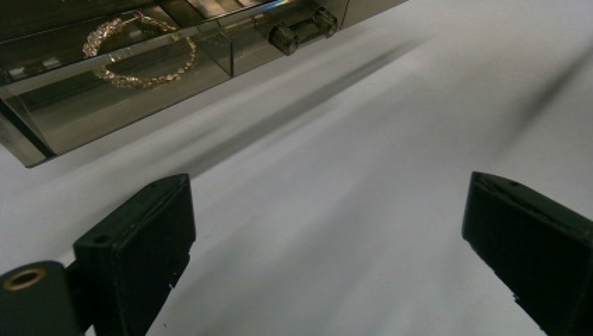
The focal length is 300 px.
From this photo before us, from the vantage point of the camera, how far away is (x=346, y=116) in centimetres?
17.6

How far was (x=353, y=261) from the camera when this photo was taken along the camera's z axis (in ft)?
0.414

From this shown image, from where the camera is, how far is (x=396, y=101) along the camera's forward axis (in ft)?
0.619

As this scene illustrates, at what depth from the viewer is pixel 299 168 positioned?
0.151 metres

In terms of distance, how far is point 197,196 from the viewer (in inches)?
5.38

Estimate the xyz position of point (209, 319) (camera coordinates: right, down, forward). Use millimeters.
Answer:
(-31, 54, 108)

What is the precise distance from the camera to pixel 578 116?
198 millimetres

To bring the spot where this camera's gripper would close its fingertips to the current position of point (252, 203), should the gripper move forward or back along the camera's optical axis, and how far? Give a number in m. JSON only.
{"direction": "forward", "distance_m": 0.024}

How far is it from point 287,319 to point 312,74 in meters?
0.144

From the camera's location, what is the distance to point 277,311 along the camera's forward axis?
112 mm

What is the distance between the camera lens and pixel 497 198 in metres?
0.073

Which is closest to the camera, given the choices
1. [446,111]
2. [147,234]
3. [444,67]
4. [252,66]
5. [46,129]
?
[147,234]

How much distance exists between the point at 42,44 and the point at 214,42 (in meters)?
0.086

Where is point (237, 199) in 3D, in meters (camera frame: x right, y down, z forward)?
(-0.027, 0.014, 0.138)

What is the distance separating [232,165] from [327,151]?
49 mm

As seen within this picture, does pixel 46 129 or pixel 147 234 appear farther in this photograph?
pixel 46 129

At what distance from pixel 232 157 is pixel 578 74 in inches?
10.43

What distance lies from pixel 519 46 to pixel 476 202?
0.237 m

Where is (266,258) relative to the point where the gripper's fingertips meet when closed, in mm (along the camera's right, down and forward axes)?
(-22, 29, 10)

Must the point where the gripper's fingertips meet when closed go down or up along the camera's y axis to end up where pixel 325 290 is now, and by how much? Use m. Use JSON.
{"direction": "down", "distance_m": 0.040}

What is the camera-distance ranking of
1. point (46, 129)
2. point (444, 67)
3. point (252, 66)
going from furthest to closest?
point (444, 67)
point (252, 66)
point (46, 129)

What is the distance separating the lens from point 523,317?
0.120 meters

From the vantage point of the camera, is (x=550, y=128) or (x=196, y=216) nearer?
(x=196, y=216)

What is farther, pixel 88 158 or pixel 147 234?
pixel 88 158

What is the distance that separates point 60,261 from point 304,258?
9.3cm

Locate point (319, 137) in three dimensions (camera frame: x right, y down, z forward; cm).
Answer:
(1.2, -1.6, 16.5)

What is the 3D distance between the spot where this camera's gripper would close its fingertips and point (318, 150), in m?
0.049
